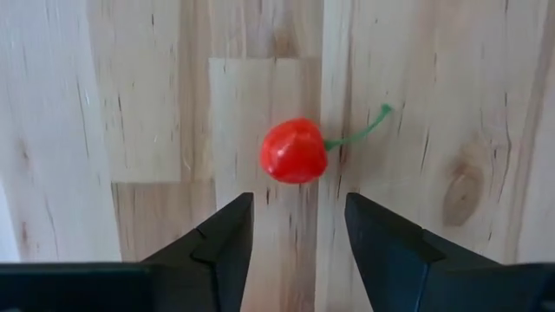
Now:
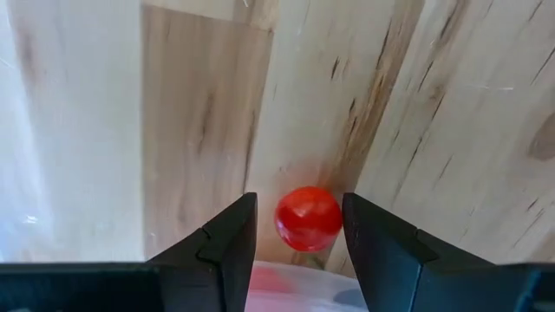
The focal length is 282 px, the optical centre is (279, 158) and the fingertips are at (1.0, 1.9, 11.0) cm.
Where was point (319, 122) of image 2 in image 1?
[268, 239]
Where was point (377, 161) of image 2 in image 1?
[326, 259]
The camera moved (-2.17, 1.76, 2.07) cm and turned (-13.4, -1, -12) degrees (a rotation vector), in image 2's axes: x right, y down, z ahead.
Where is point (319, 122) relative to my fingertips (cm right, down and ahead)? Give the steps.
In image 1: (268, 239)
Lens distortion: small
Without the rotation = (268, 239) rotated by (13.4, 1, 12) degrees = (264, 168)
Parallax in x = 264 - 319 = -55 px
Pixels from centre = 264 - 279 = -15 px
Depth = (focal length * move right - pixels from centre * move ahead) / parallax = (282 * (-2.17) - (-15) * 2.07) / (-55) = (-611.94 - (-31.05)) / (-55) = -580.89 / (-55) = 10.6 cm
Right of the camera = (x - centre x) * depth / focal length = (319 - 279) * 10.6 / 282 = 1.5 cm
Down from the camera = (y - centre y) * depth / focal length = (122 - 158) * 10.6 / 282 = -1.4 cm
From the fingertips = (right, down, depth) - fingertips = (1.5, -1.4, 10.6) - (1.0, 1.9, 11.0) = (0.5, -3.3, -0.4) cm
Would closing now pinch that exact spot? no
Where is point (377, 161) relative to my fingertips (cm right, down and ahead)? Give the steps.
In image 1: (326, 259)
Lens distortion: small
Without the rotation = (326, 259) rotated by (13.4, 1, 12) degrees = (314, 197)
Parallax in x = 314 - 377 = -63 px
Pixels from centre = 314 - 279 = 35 px
Depth = (focal length * move right - pixels from centre * move ahead) / parallax = (282 * (-2.17) - 35 * 2.07) / (-63) = (-611.94 - 72.45) / (-63) = -684.39 / (-63) = 10.9 cm
Right of the camera = (x - centre x) * depth / focal length = (377 - 279) * 10.9 / 282 = 3.8 cm
Down from the camera = (y - centre y) * depth / focal length = (161 - 158) * 10.9 / 282 = 0.1 cm
From the fingertips = (right, down, depth) - fingertips = (3.8, 0.1, 10.9) - (1.0, 1.9, 11.0) = (2.8, -1.8, -0.1) cm
Would closing now pinch that exact spot? maybe
